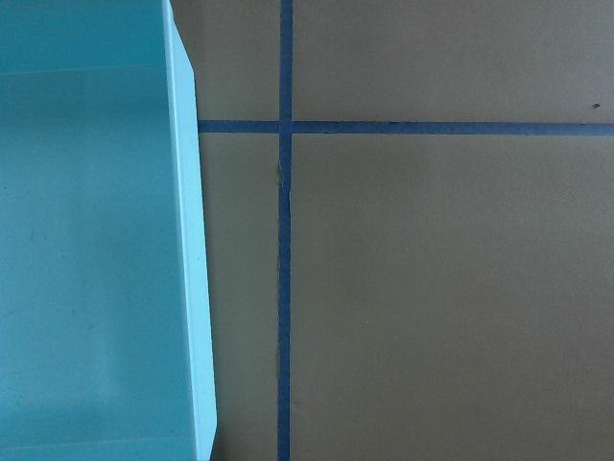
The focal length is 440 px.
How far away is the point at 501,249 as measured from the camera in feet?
1.229

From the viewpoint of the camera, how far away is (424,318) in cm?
37.3

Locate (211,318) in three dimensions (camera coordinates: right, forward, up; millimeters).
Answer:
(-80, 367, -74)

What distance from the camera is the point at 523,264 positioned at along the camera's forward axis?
14.77 inches

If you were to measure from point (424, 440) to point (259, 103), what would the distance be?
31.4 cm

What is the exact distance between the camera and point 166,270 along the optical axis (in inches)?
14.33

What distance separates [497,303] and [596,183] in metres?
0.132

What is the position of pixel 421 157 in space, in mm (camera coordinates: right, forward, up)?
(95, 372, 60)

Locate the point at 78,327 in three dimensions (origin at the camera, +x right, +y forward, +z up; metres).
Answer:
(-0.188, 0.362, -0.080)

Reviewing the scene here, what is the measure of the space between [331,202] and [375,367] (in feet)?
0.469

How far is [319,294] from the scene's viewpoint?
0.370m

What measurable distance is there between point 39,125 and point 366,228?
28.1 centimetres

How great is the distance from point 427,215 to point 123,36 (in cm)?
27.2

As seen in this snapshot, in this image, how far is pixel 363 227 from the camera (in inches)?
14.61

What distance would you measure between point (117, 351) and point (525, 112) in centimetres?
39.3

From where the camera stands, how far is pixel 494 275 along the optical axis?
14.74 inches

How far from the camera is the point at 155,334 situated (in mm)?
363

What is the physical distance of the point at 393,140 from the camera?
372 millimetres
